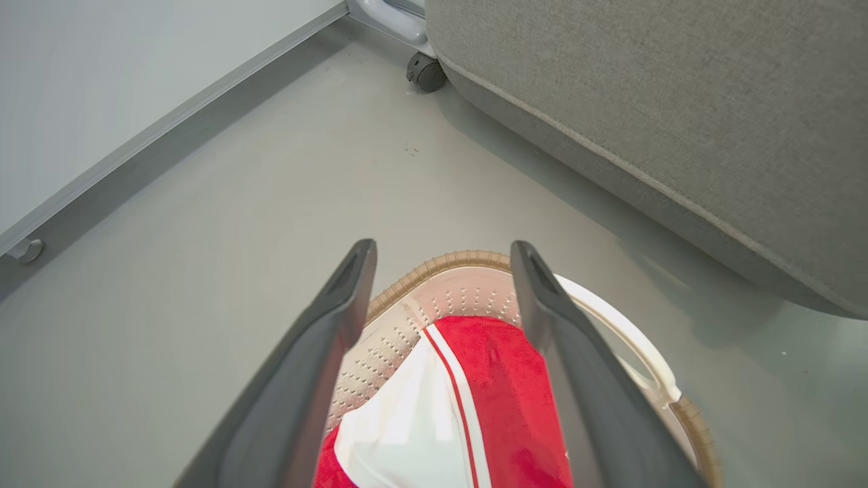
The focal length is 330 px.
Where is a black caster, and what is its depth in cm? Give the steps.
Pixel: (426, 71)
Endpoints: (410, 58), (440, 88)
Size in pixels = sqrt((440 - 410)^2 + (88 - 58)^2) = 42 px
Physical size ≈ 6.1 cm
Distance = focal length * physical size / size in pixels = 330 * 6.1 / 42 = 47.9 cm
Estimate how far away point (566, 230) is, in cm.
40.7
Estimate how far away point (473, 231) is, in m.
0.41
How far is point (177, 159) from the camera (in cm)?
48.4
